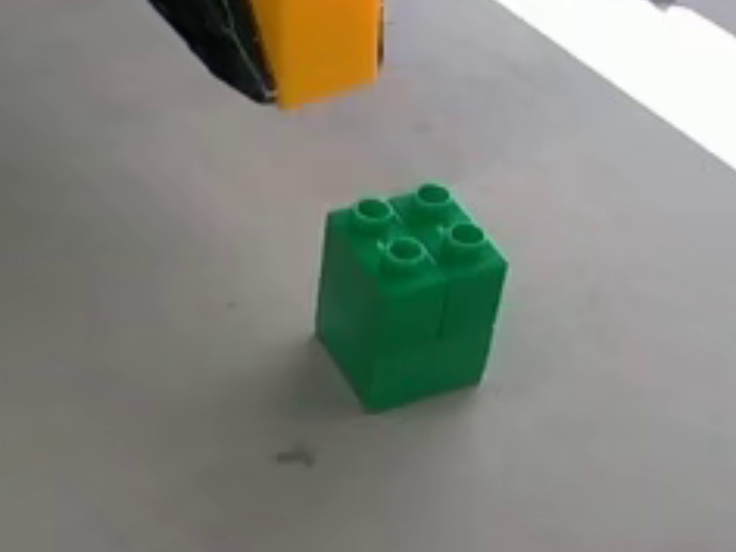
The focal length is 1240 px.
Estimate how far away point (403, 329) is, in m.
0.27
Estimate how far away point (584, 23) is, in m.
0.41
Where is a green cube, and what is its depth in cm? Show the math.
Pixel: (410, 307)
Opposite edges: (384, 202), (437, 391)
Size in pixels = √((437 - 384)² + (391 - 202)²) = 196 px
Real size ≈ 4.5 cm
Depth = focal length × real size / size in pixels = 1240 × 4.5 / 196 = 28.5 cm
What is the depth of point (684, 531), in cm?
25.9
